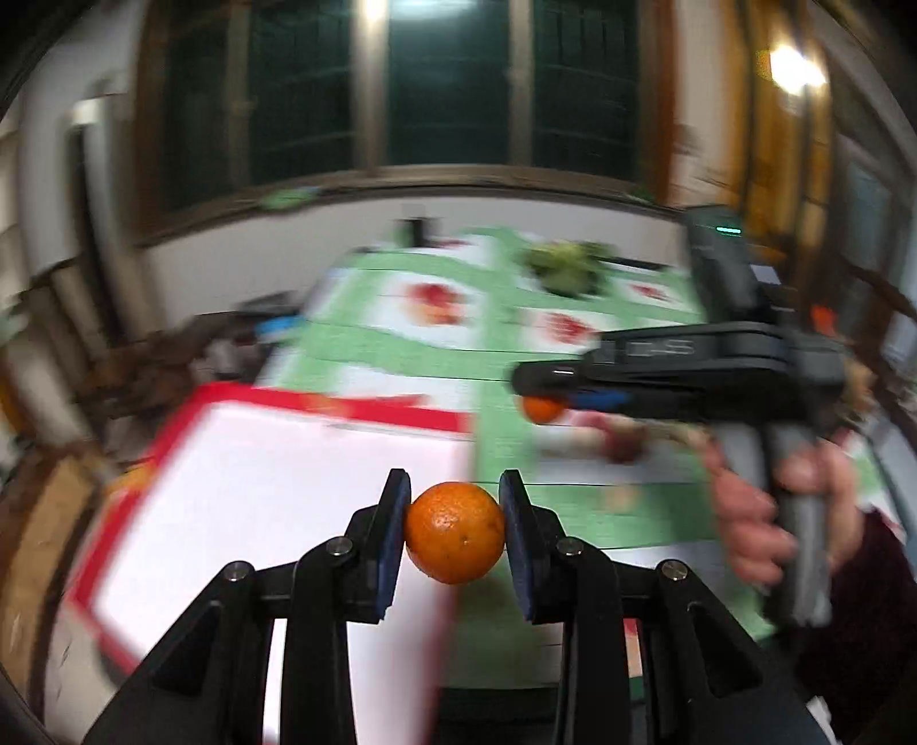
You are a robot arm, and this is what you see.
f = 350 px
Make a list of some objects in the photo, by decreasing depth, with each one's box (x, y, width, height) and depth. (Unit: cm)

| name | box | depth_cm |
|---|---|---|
| small black object | [235, 291, 69, 29] | 119.6 |
| small black object | [404, 217, 26, 31] | 59.4 |
| white board with red border | [68, 384, 404, 361] | 24.3 |

